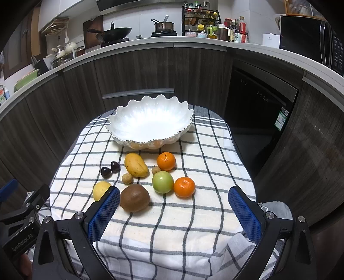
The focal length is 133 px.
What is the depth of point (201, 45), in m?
0.657
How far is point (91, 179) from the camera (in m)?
0.306
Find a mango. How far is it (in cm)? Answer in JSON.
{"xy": [136, 165], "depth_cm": 30.7}
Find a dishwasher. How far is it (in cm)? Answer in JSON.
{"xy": [260, 107], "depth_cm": 49.3}
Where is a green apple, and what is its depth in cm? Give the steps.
Pixel: (162, 182)
Edges: (162, 170), (162, 194)
Apparent span = 194 - 170 = 24 px
Physical span: about 5.0 cm
Depth = focal length * physical span / apparent span = 133 * 5.0 / 24 = 27.7 cm
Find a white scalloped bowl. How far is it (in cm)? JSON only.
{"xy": [150, 123], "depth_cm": 47.7}
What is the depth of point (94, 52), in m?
0.625
